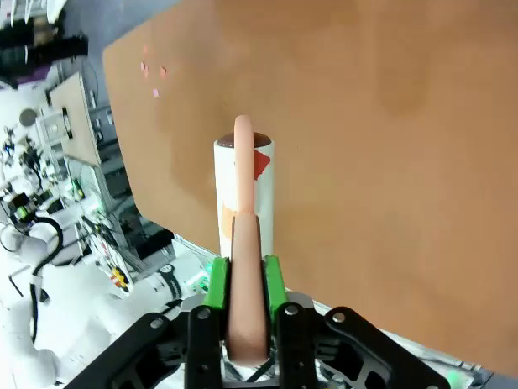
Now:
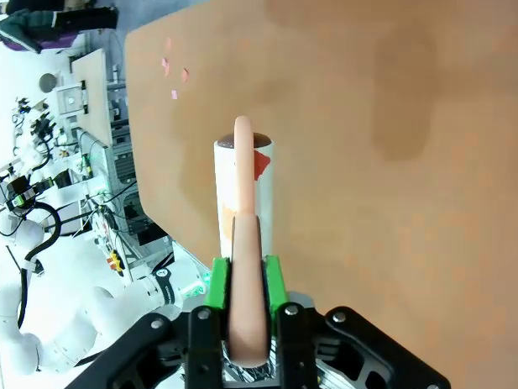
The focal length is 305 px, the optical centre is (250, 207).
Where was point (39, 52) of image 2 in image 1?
[15, 88]
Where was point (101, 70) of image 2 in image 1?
[80, 94]
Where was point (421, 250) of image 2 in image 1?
[393, 171]
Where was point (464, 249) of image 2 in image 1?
[430, 159]
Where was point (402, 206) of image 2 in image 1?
[368, 136]
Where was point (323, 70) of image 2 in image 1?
[281, 40]
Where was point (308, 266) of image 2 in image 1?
[299, 217]
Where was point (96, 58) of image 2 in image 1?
[74, 82]
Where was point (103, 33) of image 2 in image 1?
[75, 61]
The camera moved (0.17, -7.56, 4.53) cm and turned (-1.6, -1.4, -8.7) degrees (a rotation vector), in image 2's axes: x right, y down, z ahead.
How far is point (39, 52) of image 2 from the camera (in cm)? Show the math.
In image 1: (15, 88)
Lens distortion: too large to triangulate
Depth: about 247.6 cm
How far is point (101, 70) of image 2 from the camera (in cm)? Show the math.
In image 1: (80, 94)
Lens distortion: too large to triangulate
Depth: about 146.5 cm
